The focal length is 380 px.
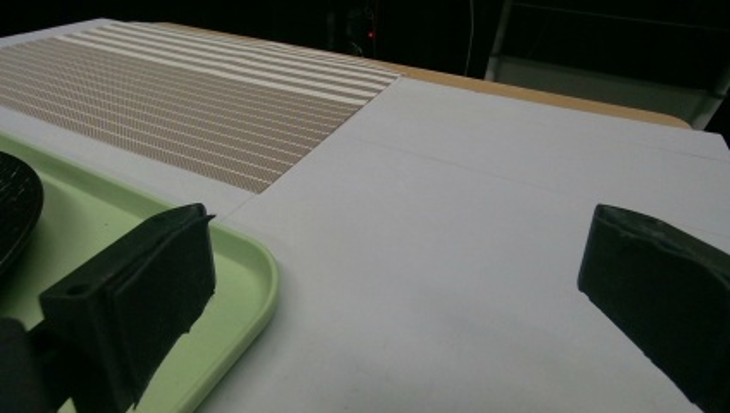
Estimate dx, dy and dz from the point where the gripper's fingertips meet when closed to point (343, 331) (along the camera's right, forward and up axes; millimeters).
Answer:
(-18, 46, -46)

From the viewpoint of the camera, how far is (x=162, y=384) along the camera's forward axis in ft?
0.448

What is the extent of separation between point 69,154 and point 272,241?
0.181 meters

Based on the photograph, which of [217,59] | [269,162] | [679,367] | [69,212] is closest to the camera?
[679,367]

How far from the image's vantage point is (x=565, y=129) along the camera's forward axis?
1.033ft

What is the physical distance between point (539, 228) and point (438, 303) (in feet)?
0.285

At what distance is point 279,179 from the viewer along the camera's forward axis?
24.4 cm

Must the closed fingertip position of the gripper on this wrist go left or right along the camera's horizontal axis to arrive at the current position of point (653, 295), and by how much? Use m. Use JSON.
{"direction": "right", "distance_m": 0.049}

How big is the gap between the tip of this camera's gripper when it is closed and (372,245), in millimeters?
89

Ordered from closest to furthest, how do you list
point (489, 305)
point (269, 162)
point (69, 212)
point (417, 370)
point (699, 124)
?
1. point (417, 370)
2. point (489, 305)
3. point (69, 212)
4. point (269, 162)
5. point (699, 124)

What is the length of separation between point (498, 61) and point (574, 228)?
152.6 cm

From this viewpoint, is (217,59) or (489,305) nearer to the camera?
(489,305)

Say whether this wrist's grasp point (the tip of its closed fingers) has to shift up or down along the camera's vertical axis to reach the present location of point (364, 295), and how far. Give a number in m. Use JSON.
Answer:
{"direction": "down", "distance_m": 0.035}

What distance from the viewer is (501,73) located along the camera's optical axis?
61.33 inches

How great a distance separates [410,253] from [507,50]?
157.2 cm

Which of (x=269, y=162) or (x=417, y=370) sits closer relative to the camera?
(x=417, y=370)

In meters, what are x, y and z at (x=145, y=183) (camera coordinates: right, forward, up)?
(-0.139, 0.237, 0.015)

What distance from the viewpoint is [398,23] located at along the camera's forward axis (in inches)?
68.54

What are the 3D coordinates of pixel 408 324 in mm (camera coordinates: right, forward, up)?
(19, 162, -51)

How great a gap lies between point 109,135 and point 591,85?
1.620m

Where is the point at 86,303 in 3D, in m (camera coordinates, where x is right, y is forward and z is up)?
(-0.038, 0.051, -0.013)

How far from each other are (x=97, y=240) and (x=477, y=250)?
0.197 meters

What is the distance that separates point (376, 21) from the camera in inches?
71.53

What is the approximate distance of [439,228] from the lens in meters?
0.212

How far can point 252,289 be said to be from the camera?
6.71 inches

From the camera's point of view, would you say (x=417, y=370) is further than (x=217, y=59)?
No

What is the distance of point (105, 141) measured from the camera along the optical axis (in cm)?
27.6
